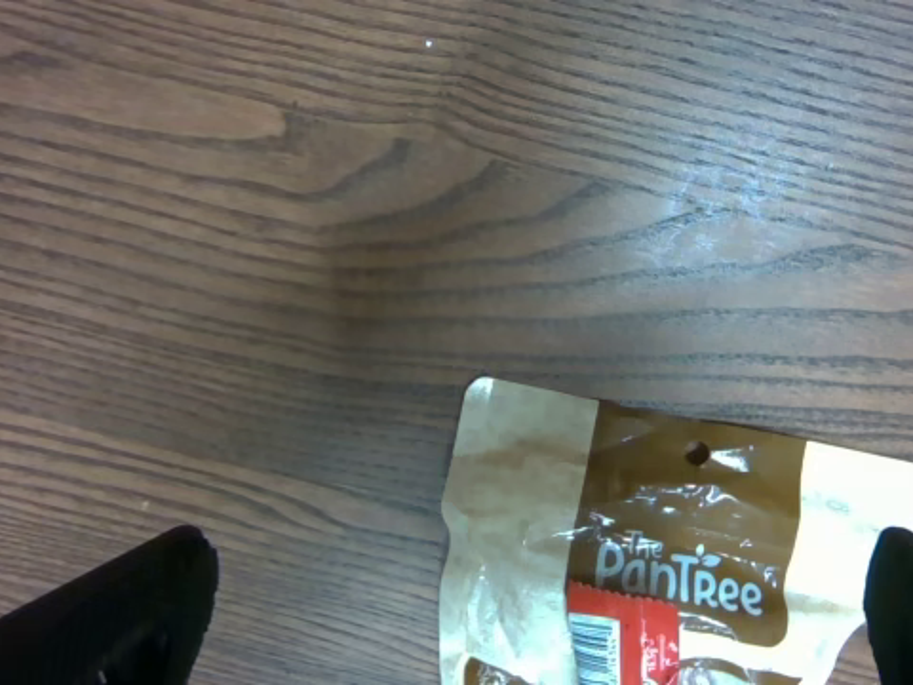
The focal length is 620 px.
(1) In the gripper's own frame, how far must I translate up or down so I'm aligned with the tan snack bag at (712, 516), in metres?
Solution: You'd move 0.062 m down.
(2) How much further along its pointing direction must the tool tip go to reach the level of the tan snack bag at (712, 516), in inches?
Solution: 3.1 in forward.
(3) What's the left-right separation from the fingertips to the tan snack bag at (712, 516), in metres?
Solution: Best guess: 0.058 m to the right.
